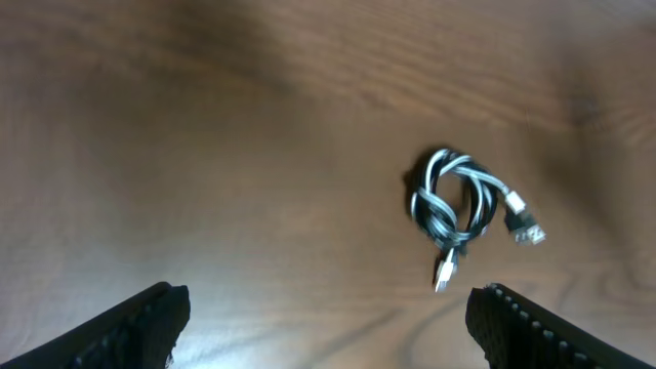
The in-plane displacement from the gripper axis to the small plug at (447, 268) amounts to 11.3 centimeters to the right and 14.1 centimeters down.
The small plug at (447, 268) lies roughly 25.6 centimeters from the fingertips.
